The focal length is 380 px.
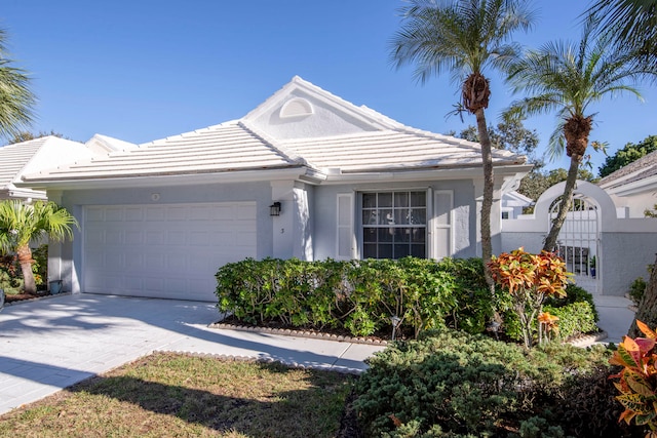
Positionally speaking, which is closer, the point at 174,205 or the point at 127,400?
the point at 127,400

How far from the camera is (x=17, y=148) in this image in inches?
686

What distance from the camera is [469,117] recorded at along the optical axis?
7.31 metres

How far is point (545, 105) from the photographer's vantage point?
7.91m

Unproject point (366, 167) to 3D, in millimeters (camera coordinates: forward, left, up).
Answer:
(9359, -952, 1270)

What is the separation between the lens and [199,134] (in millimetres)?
11789

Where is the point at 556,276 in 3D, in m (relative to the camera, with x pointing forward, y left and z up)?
(5.18, -3.13, -0.79)

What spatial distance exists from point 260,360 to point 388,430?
3.01 metres

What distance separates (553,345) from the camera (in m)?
4.14

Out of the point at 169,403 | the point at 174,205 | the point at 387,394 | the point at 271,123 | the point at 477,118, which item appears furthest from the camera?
the point at 271,123

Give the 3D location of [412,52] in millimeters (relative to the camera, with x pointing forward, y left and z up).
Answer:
(7180, -1588, 3156)

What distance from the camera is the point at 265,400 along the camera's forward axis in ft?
14.3

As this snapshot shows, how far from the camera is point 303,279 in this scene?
7258 millimetres

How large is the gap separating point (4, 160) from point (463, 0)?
1880 centimetres

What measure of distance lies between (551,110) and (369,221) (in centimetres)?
474

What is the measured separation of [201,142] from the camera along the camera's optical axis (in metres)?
11.2

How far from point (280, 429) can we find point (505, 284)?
3352 millimetres

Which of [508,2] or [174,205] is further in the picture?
[174,205]

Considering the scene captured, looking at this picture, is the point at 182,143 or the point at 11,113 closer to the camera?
the point at 11,113

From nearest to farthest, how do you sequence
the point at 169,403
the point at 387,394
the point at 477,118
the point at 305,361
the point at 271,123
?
the point at 387,394, the point at 169,403, the point at 305,361, the point at 477,118, the point at 271,123

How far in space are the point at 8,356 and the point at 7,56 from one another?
5.26 m

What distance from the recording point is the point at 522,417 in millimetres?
3150

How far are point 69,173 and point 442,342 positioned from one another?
35.7 ft
